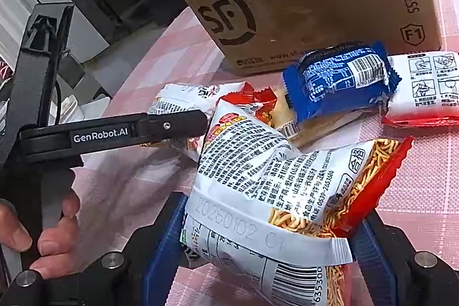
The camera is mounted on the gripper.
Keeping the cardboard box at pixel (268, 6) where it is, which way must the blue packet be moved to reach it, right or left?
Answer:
Left.
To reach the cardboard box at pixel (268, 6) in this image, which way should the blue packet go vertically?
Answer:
Up.
